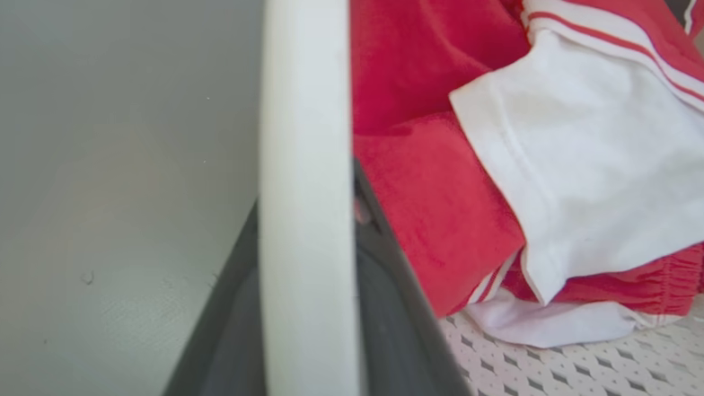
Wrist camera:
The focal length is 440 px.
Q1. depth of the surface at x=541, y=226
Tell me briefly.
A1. Approximately 17 centimetres.

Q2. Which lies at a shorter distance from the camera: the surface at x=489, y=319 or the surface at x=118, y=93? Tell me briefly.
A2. I'd say the surface at x=118, y=93.

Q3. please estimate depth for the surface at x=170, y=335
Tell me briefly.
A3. I'd say 21 centimetres.

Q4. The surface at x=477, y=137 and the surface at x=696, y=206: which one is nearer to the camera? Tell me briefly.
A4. Should be the surface at x=477, y=137.

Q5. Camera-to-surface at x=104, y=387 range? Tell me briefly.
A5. Its depth is about 21 centimetres.

